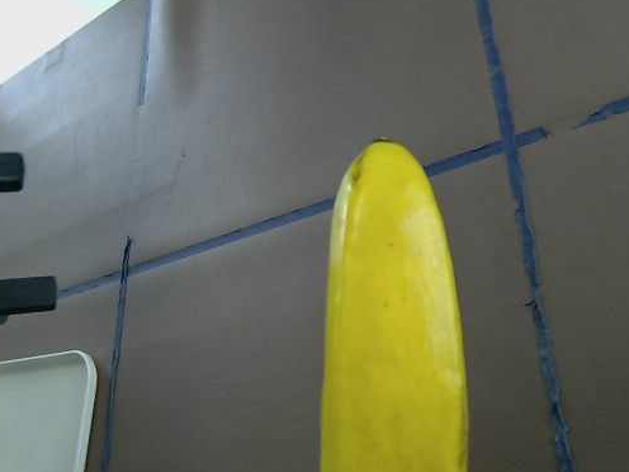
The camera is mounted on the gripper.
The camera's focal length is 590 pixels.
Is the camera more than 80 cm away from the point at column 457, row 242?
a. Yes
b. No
b
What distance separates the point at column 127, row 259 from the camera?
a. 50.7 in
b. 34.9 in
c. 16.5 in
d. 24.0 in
d
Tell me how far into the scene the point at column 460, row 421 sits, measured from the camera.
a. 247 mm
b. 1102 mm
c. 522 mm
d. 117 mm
d
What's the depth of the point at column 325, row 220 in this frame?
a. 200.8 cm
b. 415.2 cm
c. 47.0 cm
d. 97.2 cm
c
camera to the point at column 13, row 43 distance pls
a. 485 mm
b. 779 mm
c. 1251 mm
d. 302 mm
c
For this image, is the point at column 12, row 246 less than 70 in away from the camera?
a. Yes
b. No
a
